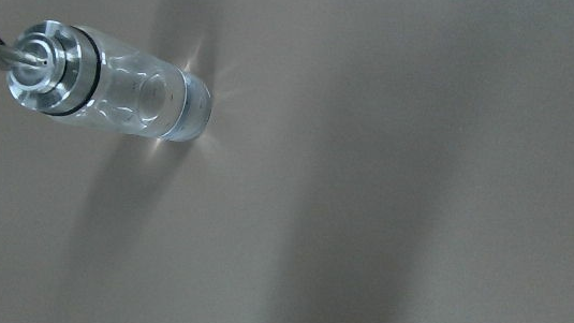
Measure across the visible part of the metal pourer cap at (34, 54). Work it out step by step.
Physical size ≈ 4.6 cm
Edges: (8, 86), (61, 24)
Size in the image = sqrt((61 - 8)^2 + (86 - 24)^2) = 82 px
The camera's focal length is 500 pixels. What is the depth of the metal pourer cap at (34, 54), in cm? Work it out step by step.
Distance from the camera = focal length * physical size / size in the image = 500 * 4.6 / 82 = 28.0 cm
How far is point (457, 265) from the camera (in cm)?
35.5
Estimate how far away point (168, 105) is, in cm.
35.8
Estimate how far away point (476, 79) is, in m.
0.361
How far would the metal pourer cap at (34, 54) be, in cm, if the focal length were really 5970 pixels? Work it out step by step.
Distance from the camera = focal length * physical size / size in the image = 5970 * 4.6 / 82 = 334.9 cm
